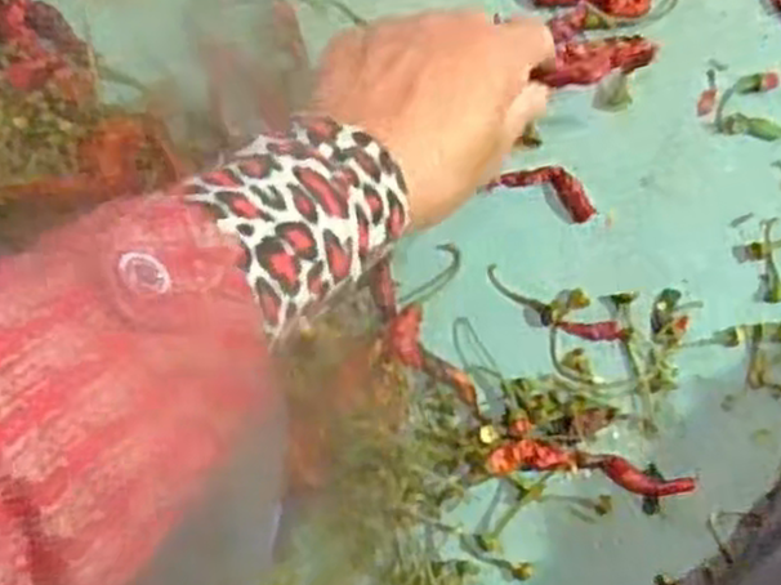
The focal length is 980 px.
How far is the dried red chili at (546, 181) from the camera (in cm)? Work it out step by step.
Opposite edges: (501, 175), (594, 216)
True span ~ 4.9 cm
Span in the image = sqrt((594 - 501)**2 + (216 - 175)**2) = 102 px
Depth = focal length * true span / span in the image = 980 * 4.9 / 102 = 47.1 cm
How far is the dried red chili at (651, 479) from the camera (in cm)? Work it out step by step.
Opposite edges: (596, 463), (694, 492)
True span ~ 4.9 cm
Span in the image = sqrt((694 - 596)**2 + (492 - 463)**2) = 102 px
Depth = focal length * true span / span in the image = 980 * 4.9 / 102 = 47.1 cm
